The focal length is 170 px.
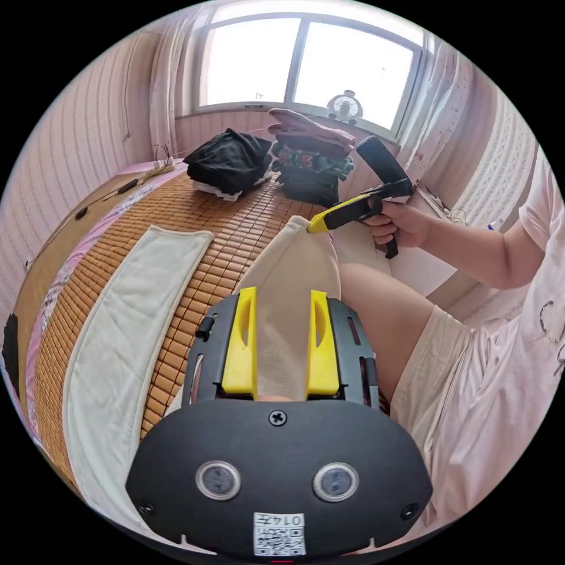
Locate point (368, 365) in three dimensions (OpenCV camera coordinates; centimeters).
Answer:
(4.0, 3.7, 6.8)

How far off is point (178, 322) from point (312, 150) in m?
0.716

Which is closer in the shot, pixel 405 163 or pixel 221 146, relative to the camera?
pixel 221 146

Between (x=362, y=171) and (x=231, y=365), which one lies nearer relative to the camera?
(x=231, y=365)

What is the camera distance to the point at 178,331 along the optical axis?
0.292 metres

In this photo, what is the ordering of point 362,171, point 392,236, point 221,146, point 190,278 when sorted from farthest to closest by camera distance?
1. point 362,171
2. point 221,146
3. point 190,278
4. point 392,236

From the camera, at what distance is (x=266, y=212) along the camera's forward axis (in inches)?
21.78

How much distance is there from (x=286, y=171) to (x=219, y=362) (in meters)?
0.761

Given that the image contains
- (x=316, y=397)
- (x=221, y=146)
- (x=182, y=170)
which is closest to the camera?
(x=316, y=397)

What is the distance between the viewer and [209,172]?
463mm

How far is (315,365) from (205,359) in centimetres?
5.1

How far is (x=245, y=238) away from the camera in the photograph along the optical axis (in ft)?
1.523

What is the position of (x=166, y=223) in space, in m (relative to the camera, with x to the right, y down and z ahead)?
(-0.424, -0.231, 0.475)

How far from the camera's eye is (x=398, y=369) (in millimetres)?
249

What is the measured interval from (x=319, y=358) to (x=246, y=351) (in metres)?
0.035

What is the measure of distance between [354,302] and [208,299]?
327 mm

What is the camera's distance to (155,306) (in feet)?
1.002

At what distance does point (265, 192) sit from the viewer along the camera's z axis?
0.641 metres

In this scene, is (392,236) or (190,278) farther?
(190,278)

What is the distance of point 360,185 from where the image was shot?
1.354 m

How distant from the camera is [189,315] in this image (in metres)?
0.315

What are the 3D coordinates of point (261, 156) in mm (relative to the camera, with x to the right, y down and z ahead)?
(-101, -564, 578)

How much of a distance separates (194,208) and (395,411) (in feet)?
2.779
